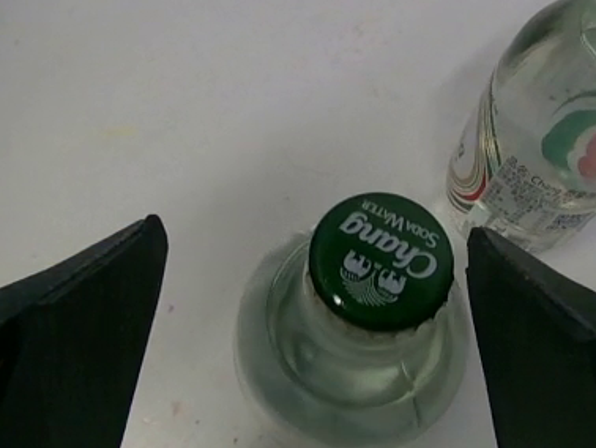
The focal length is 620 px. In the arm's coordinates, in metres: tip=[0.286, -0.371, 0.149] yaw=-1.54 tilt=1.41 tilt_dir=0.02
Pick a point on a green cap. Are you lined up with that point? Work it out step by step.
Green cap: pixel (380, 251)
Going straight down, the gripper lands at: (300, 363)
Gap right in the image: about 0.010 m
Gap up in the image: about -0.017 m (as if seen from straight overhead; perspective puts the point's pixel above the landing spot)
Image right, in the arm's axes = (cos(yaw), sin(yaw)) = (cos(-1.54), sin(-1.54)) = (0.031, -1.000)
Image up, in the arm's axes = (-sin(yaw), cos(yaw)) = (1.000, 0.031)
Move = gap right * image right + gap up * image up = 0.010 * (0.031, -1.000) + (-0.017) * (1.000, 0.031) = (-0.017, -0.011) m
New position = tip + move = (0.286, -0.371) + (-0.017, -0.011) = (0.269, -0.382) m
Length of the move = sqrt((-0.017)^2 + (-0.011)^2) = 0.02025 m
Lined up (within 0.02 m)? 0.02025 >= 0.02, so no
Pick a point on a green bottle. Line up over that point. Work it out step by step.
Green bottle: pixel (590, 90)
Going straight down, the gripper lands at: (300, 363)
Gap right in the image: about 0.082 m
Gap up in the image: about 0.053 m
Image right, in the arm's axes = (cos(yaw), sin(yaw)) = (cos(-1.54), sin(-1.54)) = (0.031, -1.000)
Image up, in the arm's axes = (-sin(yaw), cos(yaw)) = (1.000, 0.031)
Move = gap right * image right + gap up * image up = 0.082 * (0.031, -1.000) + 0.053 * (1.000, 0.031) = (0.056, -0.080) m
New position = tip + move = (0.286, -0.371) + (0.056, -0.080) = (0.342, -0.451) m
Length of the move = sqrt(0.056^2 + (-0.080)^2) = 0.098 m
Lined up to begin with (within 0.02 m)? 0.098 >= 0.02, so no
